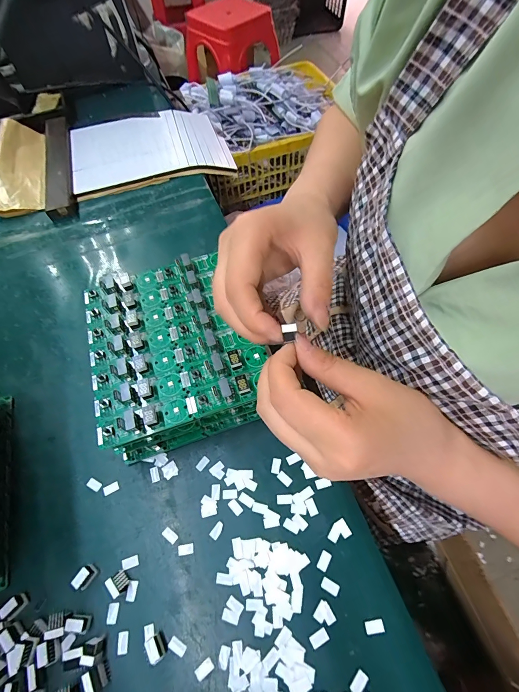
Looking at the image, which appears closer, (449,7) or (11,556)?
(449,7)

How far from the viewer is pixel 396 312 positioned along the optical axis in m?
0.199

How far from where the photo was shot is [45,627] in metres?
0.210

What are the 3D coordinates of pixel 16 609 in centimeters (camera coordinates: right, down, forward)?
(-16.0, 17.4, 21.4)

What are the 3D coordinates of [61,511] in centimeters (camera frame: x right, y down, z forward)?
(-15.0, 12.6, 24.6)

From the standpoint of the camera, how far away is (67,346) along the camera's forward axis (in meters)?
0.316

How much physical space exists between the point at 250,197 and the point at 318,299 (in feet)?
3.456

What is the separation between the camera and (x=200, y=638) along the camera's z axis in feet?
0.684

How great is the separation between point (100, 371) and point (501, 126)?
0.287 metres

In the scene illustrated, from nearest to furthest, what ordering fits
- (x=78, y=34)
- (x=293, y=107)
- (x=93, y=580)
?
(x=93, y=580), (x=78, y=34), (x=293, y=107)

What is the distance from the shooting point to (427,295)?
192 millimetres

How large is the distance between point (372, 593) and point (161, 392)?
19.8cm

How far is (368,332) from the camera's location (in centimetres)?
22.5

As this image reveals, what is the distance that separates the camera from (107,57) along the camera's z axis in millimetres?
506

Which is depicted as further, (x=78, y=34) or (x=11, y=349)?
(x=78, y=34)

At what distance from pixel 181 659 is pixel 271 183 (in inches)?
46.60

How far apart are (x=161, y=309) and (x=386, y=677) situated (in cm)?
29.3

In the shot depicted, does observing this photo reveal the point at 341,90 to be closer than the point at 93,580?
No

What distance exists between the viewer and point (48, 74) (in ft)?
1.623

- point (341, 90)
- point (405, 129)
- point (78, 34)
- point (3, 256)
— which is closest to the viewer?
point (405, 129)

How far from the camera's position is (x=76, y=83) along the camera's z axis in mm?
501

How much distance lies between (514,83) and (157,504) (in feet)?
1.062

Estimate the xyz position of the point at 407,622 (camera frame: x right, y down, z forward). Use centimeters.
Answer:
(9.3, 17.3, 20.3)
